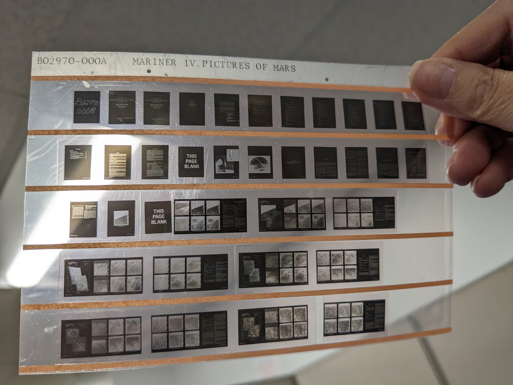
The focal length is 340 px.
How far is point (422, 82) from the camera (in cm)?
9.1
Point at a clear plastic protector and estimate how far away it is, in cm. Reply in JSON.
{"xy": [229, 213], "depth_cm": 11.7}
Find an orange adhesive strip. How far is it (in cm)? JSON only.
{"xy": [230, 297], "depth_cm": 11.7}
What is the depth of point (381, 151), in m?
0.126
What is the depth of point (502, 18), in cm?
10.6
